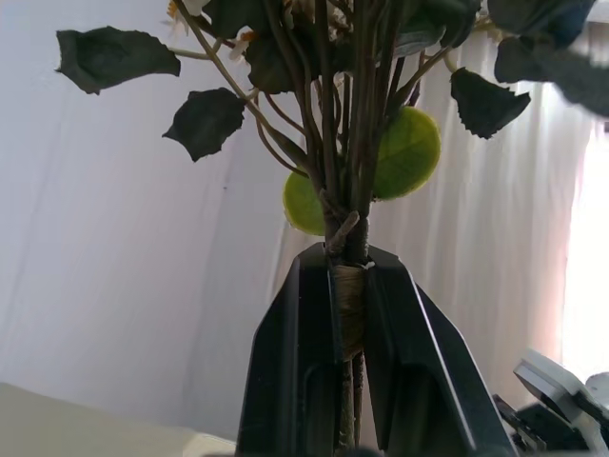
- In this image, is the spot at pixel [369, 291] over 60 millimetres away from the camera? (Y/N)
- Y
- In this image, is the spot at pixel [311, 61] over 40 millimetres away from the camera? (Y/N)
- Y
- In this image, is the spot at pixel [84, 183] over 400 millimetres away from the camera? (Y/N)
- Y
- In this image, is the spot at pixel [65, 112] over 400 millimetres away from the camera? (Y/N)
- Y
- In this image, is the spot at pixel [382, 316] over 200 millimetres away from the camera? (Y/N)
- N
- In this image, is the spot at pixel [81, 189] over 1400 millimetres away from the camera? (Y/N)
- N
